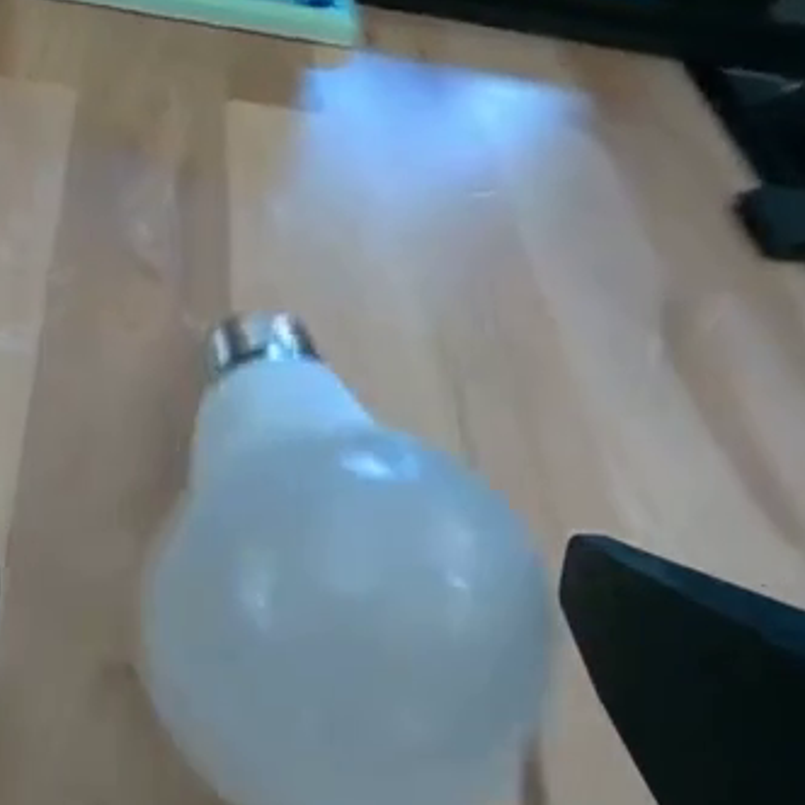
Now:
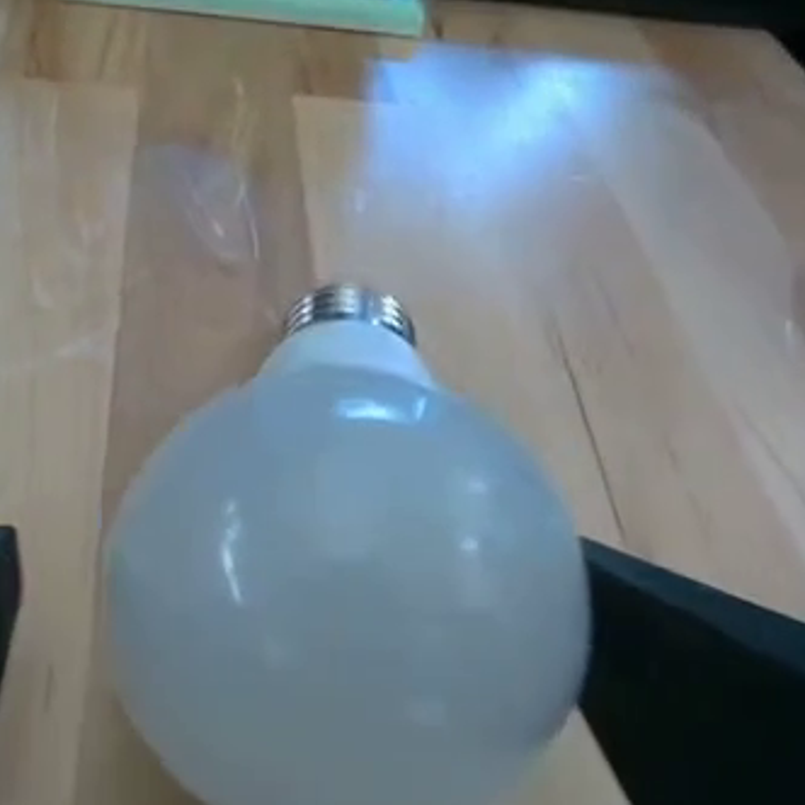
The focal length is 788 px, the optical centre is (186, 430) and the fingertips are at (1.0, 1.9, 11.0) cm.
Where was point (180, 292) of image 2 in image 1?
[103, 291]
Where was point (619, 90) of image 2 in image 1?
[534, 110]
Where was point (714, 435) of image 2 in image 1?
[574, 442]
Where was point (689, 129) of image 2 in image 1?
[591, 152]
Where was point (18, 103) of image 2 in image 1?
out of view
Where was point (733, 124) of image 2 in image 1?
[630, 149]
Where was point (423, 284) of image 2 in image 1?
[328, 294]
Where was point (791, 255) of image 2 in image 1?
[664, 278]
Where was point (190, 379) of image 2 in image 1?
[109, 375]
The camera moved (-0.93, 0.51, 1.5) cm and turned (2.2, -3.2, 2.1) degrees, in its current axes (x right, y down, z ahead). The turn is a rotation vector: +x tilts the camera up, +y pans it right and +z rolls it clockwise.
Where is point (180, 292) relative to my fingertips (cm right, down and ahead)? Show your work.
Same point in image 1: (103, 291)
Lens distortion: small
Without the rotation = (103, 291) rotated by (-2.2, 3.2, -2.1) degrees = (143, 325)
Disparity in x = 143 − 180 = -37 px
Pixels from centre = 143 − 186 = -43 px
Depth = (focal length × move right − pixels from centre × move ahead) ÷ disparity = (788 × (-0.93) − (-43) × 1.5) ÷ (-37) = (-732.84 − (-64.5)) ÷ (-37) = -668.34 ÷ (-37) = 18.1 cm
Right of the camera = (x − centre x) × depth ÷ focal length = (180 − 186) × 18.1 ÷ 788 = -0.1 cm
Down from the camera = (y − centre y) × depth ÷ focal length = (292 − 430) × 18.1 ÷ 788 = -3.2 cm
Offset = (right, down, depth) − fingertips = (-0.1, -3.2, 18.1) − (1.0, 1.9, 11.0) = (-1.1, -5.1, 7.1) cm
Between the fingers? no
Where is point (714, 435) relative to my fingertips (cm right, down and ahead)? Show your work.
Same point in image 1: (574, 442)
Lens distortion: small
Without the rotation = (574, 442) rotated by (-2.2, 3.2, -2.1) degrees = (631, 458)
Disparity in x = 631 − 714 = -83 px
Pixels from centre = 631 − 186 = 445 px
Depth = (focal length × move right − pixels from centre × move ahead) ÷ disparity = (788 × (-0.93) − 445 × 1.5) ÷ (-83) = (-732.84 − 667.5) ÷ (-83) = -1400.34 ÷ (-83) = 16.9 cm
Right of the camera ≈ 11.5 cm
Down from the camera ≈ 0.1 cm
Offset = (right, down, depth) − fingertips = (11.5, 0.1, 16.9) − (1.0, 1.9, 11.0) = (10.5, -1.8, 5.9) cm
Between the fingers? no
